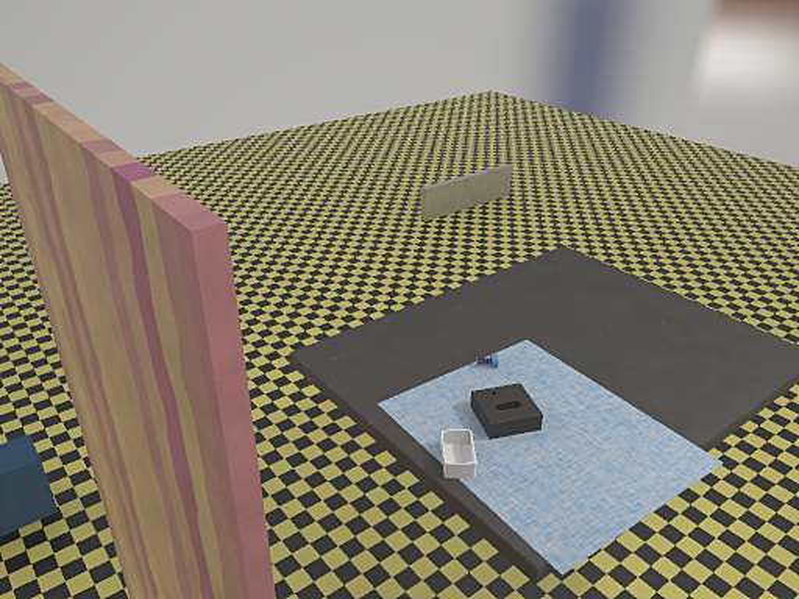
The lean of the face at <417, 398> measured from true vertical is 90°.
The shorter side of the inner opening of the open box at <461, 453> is 41 mm.
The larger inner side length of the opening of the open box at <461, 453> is 67 mm.
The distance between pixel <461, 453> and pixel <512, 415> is 98 mm.
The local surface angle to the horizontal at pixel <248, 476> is 90°.
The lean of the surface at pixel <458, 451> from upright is 88°.
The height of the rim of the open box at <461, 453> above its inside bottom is 25 mm.
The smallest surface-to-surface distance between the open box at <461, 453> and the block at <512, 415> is 32 mm.
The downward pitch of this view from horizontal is 29°.
